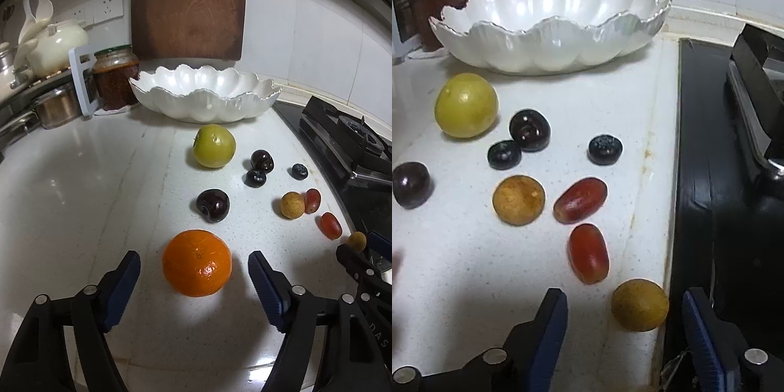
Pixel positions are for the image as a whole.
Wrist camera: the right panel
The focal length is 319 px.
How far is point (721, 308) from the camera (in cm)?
13.0
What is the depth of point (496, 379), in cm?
6.6
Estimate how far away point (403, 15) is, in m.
0.323
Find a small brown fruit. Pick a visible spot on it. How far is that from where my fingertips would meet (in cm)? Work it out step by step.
Where the fingertips would meet: at (627, 296), depth: about 12.9 cm
Small brown fruit: at (640, 303), depth: about 11.8 cm
Forward = object depth - fingertip depth = 11.8 - 12.9 = -1.1 cm
Right of the fingertips: about 0.5 cm
Down from the fingertips: about 0.0 cm
Straight-line distance = sqrt(forward^2 + right^2 + down^2) = sqrt((-1.1)^2 + 0.5^2 + 0.0^2) = 1.2 cm
